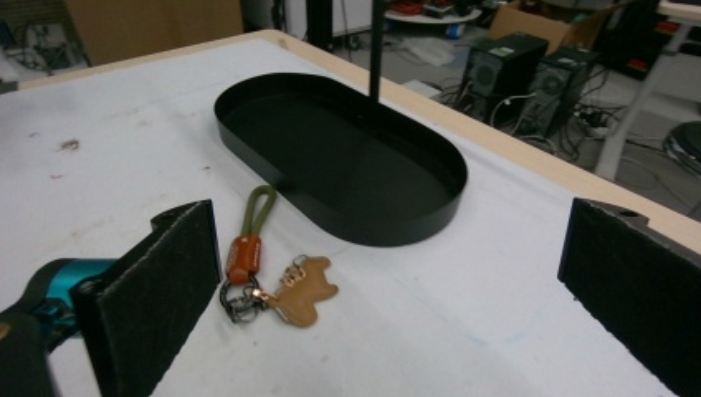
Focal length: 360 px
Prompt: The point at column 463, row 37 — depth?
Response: 274.8 centimetres.

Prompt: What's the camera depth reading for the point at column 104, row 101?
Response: 44.8 centimetres.

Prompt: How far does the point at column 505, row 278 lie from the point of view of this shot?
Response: 26.5 centimetres.

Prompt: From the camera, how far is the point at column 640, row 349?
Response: 6.6 centimetres.

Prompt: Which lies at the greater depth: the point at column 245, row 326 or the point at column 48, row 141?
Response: The point at column 48, row 141.

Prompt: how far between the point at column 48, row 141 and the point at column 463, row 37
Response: 291.1 centimetres.

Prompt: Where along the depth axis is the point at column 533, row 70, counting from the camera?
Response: 163.6 centimetres.

